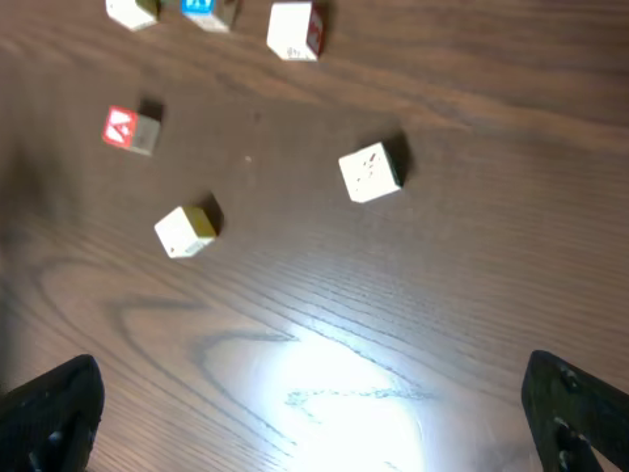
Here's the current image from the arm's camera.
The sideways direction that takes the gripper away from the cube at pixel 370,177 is left.
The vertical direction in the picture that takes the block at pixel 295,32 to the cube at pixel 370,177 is down.
